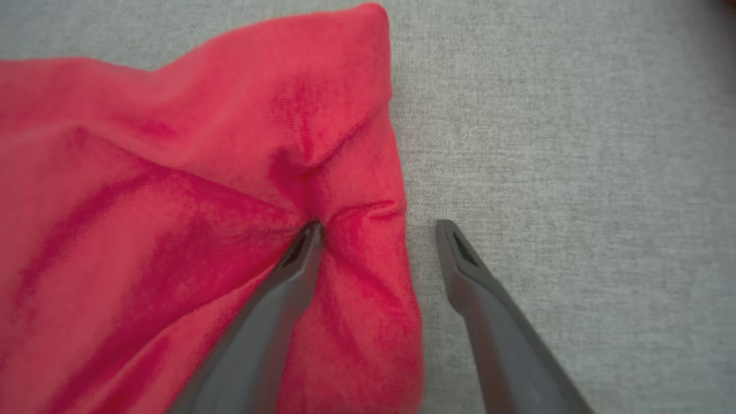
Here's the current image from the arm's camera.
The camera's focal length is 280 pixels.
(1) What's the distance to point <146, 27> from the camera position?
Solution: 5.1 in.
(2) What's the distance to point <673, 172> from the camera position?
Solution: 4.1 in.
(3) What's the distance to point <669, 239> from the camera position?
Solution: 3.9 in.
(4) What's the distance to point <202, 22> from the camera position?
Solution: 5.1 in.
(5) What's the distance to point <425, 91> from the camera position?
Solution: 4.6 in.
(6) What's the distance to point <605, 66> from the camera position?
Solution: 4.6 in.
